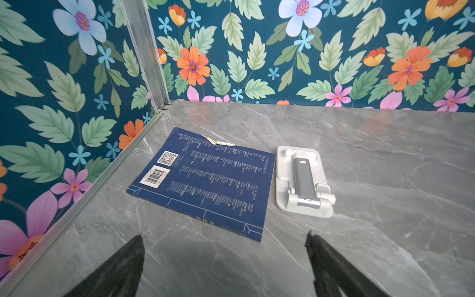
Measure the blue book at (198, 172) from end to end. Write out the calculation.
Physical size ≈ 18.5 cm
Endpoints: (154, 156), (268, 198)
Size in the image = √((268 - 154)² + (198 - 156)²) = 121 px
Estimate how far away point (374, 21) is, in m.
0.331
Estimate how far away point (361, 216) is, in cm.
19.9
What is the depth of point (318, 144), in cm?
29.8
